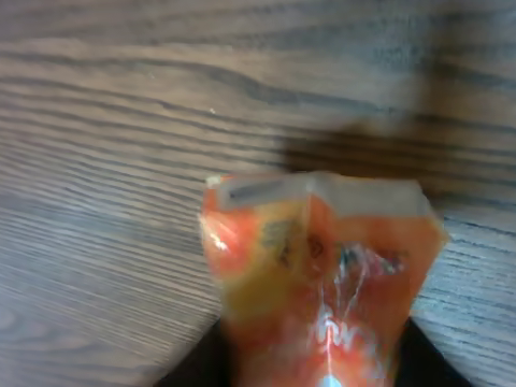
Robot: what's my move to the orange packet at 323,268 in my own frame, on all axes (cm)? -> 0.4 right, 2.6 up, 1.1 back
